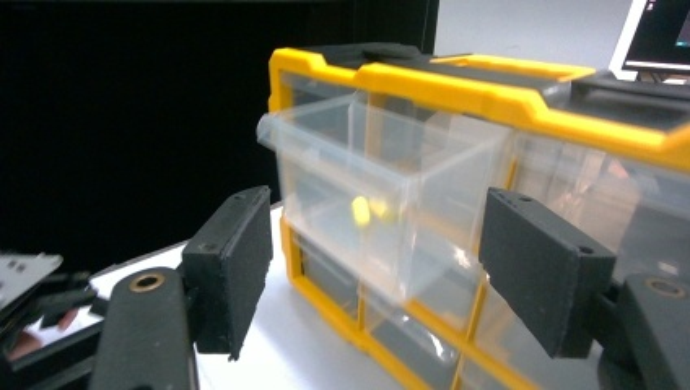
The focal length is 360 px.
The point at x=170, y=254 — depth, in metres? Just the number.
0.563
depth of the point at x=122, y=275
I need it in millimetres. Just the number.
515
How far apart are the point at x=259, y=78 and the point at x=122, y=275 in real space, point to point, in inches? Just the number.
40.1
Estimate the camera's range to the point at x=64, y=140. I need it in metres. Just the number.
1.072
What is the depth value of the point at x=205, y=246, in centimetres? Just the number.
7.1
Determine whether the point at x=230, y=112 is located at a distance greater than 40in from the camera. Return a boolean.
True
